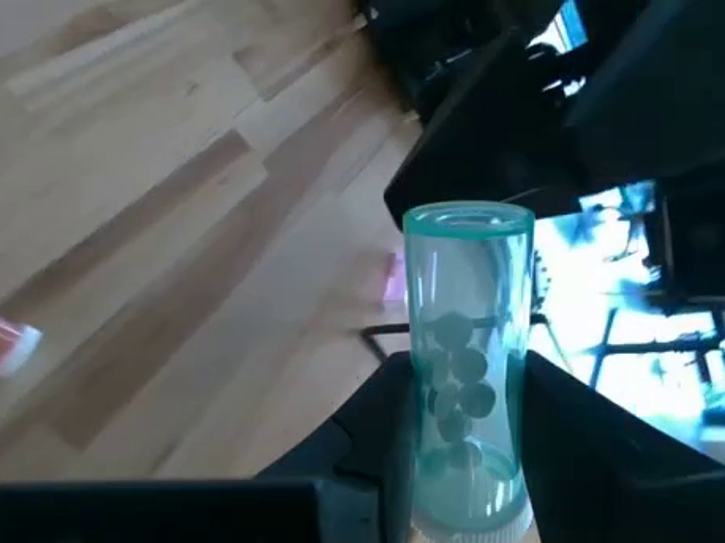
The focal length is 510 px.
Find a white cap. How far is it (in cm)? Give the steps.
Position in the image: (21, 352)
Opposite edges: (2, 376), (36, 328)
Size in the image = √((36 - 2)² + (376 - 328)²) = 59 px
Actual size ≈ 2.8 cm
Distance = focal length · actual size / size in the image = 510 · 2.8 / 59 = 24.2 cm
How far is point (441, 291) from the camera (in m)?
0.093
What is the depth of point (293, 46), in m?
0.441
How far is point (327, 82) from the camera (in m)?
0.471
